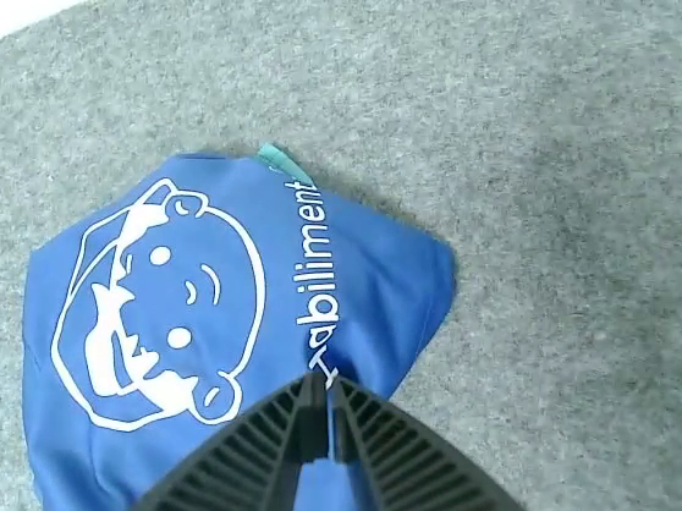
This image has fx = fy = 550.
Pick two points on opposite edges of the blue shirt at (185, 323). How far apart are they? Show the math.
Real span ≈ 22.7 cm
Opposite edges: (23, 405), (393, 220)
Span in the image = √((393 − 23)² + (405 − 220)²) = 414 px
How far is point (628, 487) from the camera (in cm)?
27.7
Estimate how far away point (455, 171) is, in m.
0.323
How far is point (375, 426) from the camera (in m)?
0.112
